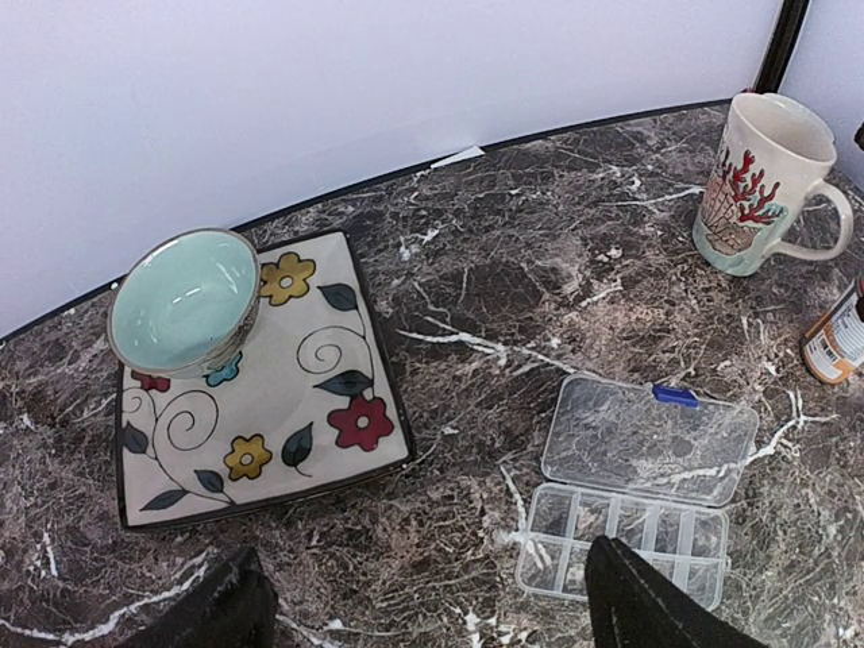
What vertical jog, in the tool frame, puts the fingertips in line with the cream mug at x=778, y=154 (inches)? Up: 3.9 in
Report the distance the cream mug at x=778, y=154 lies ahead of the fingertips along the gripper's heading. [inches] 7.9 in
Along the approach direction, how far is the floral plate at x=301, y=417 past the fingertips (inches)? 7.2 in
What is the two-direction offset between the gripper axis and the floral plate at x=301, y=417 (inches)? Left: 3.2 in, down: 3.5 in
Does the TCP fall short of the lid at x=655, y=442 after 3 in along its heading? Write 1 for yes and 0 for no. 1
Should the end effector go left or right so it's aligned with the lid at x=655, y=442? Right
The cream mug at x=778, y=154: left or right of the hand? Right
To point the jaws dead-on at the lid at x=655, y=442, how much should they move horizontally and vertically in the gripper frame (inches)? Right: 6.0 in, down: 3.7 in
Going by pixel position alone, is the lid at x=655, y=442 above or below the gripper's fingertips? Above
